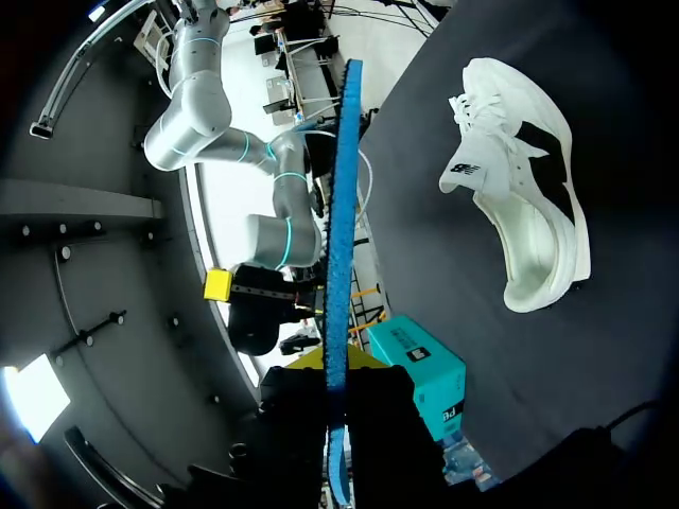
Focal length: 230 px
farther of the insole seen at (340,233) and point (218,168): point (218,168)
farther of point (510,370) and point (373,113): point (373,113)
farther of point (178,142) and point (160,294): point (160,294)
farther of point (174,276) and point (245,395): point (245,395)
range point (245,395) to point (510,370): 13 ft
